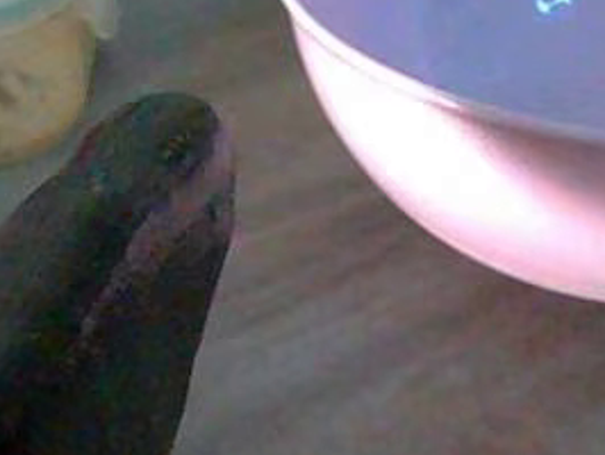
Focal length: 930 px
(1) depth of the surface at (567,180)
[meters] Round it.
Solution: 0.13m
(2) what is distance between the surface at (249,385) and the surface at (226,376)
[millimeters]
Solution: 5mm
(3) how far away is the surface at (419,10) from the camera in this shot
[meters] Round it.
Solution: 0.20m
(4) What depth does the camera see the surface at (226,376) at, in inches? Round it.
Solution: 7in
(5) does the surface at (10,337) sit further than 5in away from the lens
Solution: no
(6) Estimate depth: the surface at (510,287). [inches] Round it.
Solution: 7in
